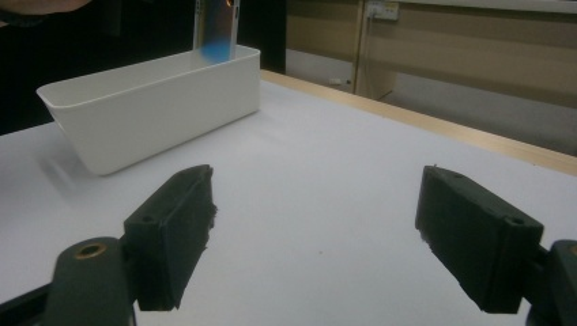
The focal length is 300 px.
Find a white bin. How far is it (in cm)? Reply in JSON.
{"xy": [157, 109], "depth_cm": 35.7}
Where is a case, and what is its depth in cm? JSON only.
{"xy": [217, 26], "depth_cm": 42.8}
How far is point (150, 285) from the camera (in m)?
0.07
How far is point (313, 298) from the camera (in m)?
0.23
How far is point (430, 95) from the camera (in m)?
2.15
